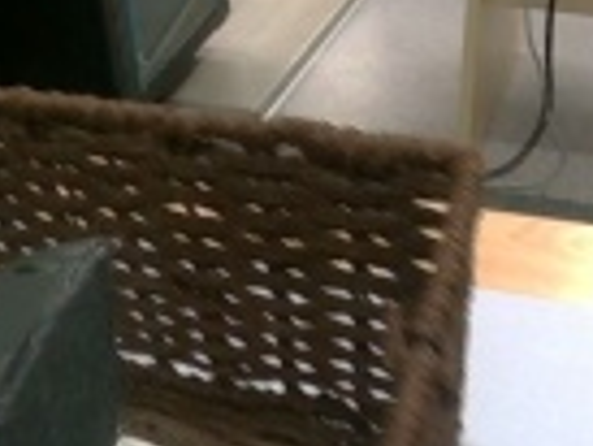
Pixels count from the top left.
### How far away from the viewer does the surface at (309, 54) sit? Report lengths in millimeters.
About 2191 millimeters

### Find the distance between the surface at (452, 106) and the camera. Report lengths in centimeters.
About 194 centimeters

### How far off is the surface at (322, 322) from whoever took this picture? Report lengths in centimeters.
About 32 centimeters

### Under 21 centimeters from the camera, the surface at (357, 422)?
No

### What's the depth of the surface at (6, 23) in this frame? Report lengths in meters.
About 1.58 meters

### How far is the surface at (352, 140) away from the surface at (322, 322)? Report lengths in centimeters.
About 7 centimeters

